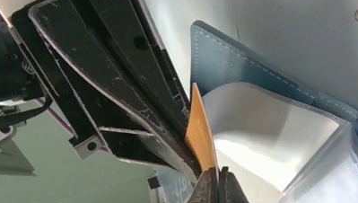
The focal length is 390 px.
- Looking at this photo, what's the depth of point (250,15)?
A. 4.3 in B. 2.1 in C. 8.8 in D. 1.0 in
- C.
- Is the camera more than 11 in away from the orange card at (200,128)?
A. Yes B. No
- B.
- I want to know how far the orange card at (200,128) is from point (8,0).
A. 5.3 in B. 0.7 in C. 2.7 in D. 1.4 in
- A.
